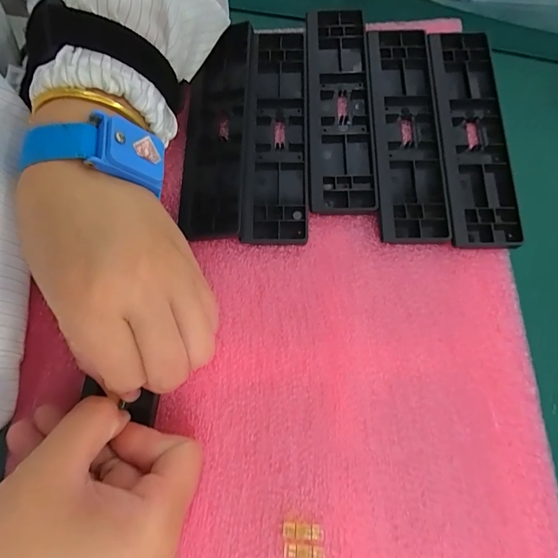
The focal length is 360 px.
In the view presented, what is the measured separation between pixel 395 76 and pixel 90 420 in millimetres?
287

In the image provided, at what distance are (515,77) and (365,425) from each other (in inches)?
11.82

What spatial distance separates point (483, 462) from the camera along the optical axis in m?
0.191

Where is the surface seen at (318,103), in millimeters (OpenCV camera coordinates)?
(28, -122, 247)

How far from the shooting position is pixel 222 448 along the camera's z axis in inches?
7.76

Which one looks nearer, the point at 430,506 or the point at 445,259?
the point at 430,506

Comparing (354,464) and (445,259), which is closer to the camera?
(354,464)

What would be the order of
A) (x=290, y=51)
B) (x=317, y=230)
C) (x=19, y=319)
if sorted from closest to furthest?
(x=19, y=319) → (x=317, y=230) → (x=290, y=51)

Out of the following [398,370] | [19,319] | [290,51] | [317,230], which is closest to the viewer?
[19,319]

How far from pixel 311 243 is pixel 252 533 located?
16.3 centimetres

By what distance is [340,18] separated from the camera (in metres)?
0.258

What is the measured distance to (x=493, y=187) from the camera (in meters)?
0.236

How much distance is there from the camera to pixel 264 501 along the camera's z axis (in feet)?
0.623

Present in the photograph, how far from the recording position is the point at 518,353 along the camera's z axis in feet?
0.671

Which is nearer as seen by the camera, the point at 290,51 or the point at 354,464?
the point at 354,464

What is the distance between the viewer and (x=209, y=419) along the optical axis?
201mm

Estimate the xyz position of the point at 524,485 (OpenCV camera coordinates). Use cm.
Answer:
(12.9, 10.8, 18.8)

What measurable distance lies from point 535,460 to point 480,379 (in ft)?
0.157

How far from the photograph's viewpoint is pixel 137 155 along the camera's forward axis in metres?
0.177

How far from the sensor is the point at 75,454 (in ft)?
0.496

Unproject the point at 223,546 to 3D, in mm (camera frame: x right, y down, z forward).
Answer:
(-29, 139, 185)

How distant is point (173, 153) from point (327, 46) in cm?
13.7

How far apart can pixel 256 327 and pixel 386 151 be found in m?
0.145
